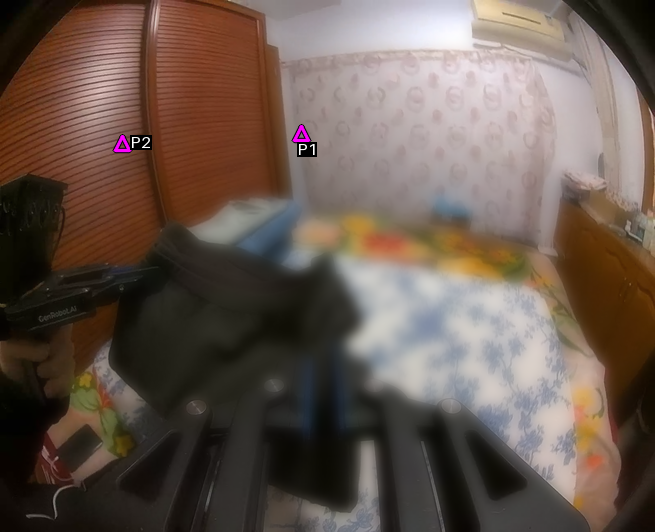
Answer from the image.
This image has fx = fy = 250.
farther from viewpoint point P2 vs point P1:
Point P1.
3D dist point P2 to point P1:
1.8 metres.
